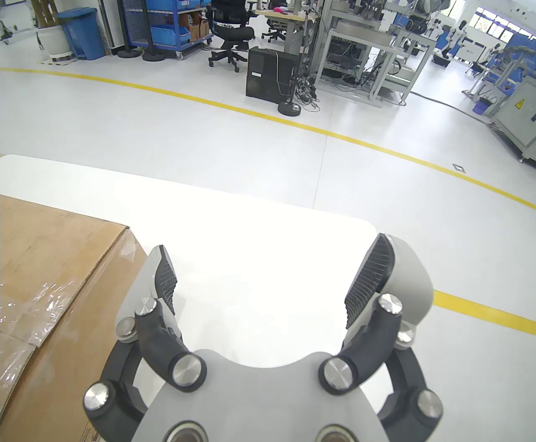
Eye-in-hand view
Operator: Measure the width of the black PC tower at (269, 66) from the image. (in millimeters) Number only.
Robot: 473
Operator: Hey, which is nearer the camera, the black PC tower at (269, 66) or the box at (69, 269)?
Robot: box
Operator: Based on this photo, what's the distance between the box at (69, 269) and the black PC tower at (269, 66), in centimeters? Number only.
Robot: 252.6
